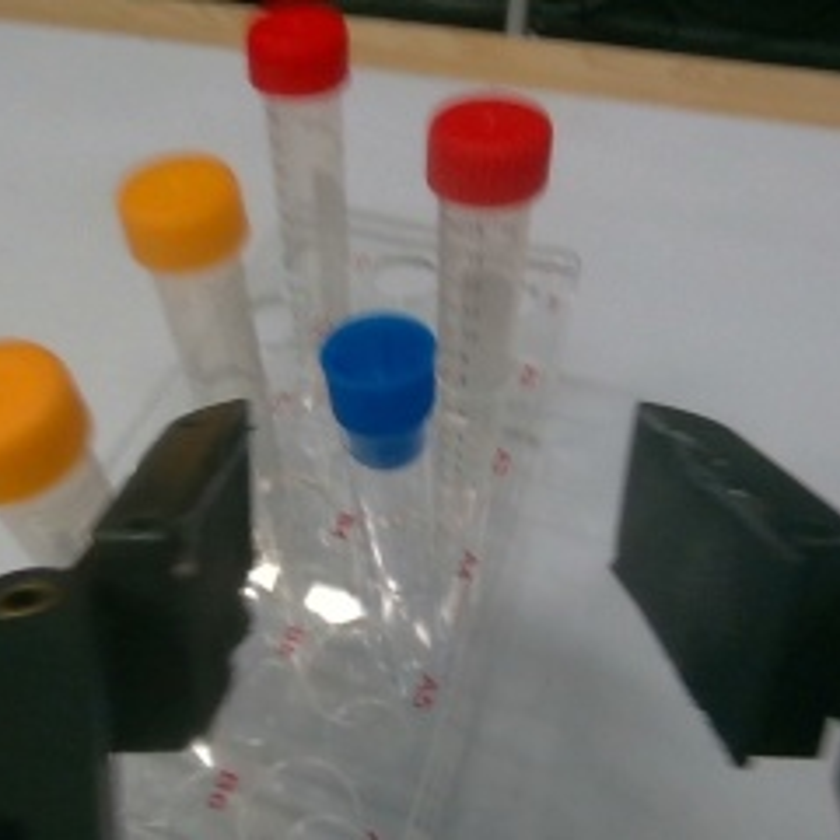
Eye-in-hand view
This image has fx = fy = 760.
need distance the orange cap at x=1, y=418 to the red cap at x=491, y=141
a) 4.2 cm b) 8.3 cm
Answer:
b) 8.3 cm
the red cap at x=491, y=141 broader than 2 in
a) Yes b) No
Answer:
b) No
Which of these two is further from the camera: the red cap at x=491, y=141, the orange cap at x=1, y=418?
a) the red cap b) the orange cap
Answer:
a) the red cap
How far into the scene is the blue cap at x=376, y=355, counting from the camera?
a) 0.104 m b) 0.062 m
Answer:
a) 0.104 m
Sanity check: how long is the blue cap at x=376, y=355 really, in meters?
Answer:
0.022 m
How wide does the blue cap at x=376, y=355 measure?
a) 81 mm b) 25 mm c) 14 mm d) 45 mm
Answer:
c) 14 mm
